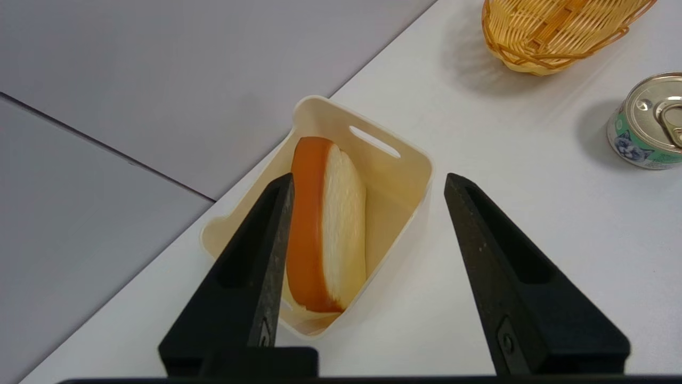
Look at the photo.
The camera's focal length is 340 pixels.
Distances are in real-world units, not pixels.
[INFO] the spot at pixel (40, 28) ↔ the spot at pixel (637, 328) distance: 40.8 centimetres.
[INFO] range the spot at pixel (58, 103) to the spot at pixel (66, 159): 4.3 centimetres.
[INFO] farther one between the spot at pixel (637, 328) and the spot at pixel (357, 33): The spot at pixel (357, 33).
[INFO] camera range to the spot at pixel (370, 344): 28.2 centimetres.
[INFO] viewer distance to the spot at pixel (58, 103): 19.6 centimetres.
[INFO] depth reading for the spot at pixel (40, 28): 16.9 centimetres.
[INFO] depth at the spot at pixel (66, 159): 22.3 centimetres.
